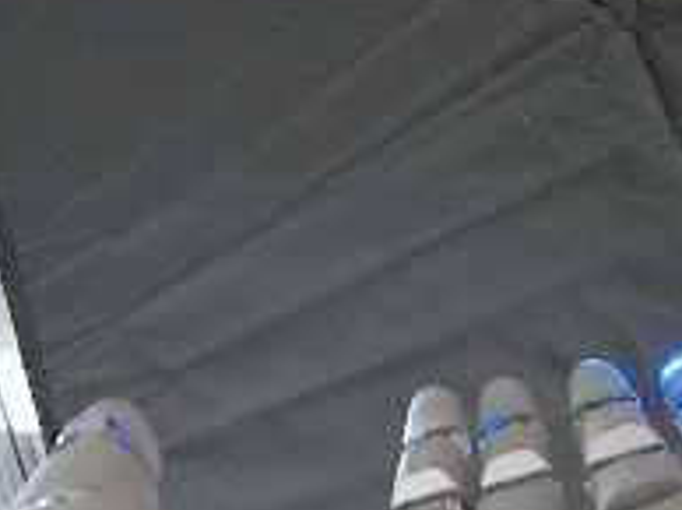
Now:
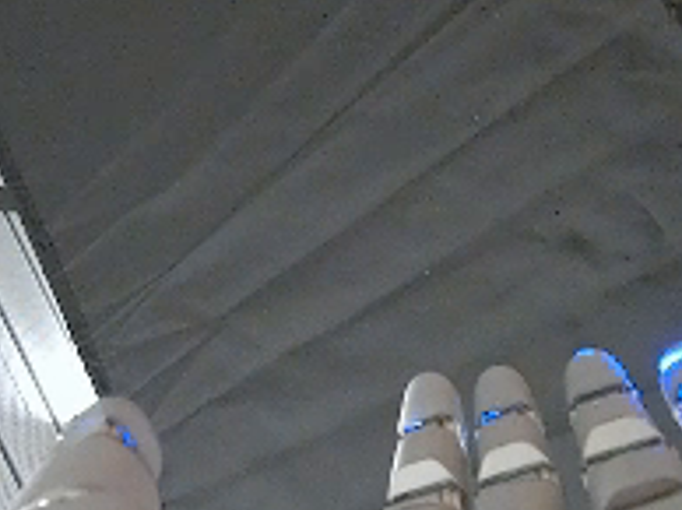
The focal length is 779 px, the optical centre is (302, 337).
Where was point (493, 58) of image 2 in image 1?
[490, 151]
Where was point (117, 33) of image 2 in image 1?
[111, 58]
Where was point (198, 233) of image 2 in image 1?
[167, 278]
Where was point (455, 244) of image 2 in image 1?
[428, 336]
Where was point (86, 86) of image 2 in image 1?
[72, 106]
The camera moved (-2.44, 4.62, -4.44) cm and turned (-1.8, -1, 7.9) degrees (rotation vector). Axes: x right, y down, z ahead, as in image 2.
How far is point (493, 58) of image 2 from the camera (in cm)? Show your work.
Same point in image 1: (490, 151)
Lens distortion: small, but non-square pixels can throw off triangulation
Estimated depth ≈ 77.4 cm
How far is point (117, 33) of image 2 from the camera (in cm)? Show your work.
Same point in image 1: (111, 58)
Lens distortion: small, but non-square pixels can throw off triangulation
Estimated depth ≈ 99.3 cm
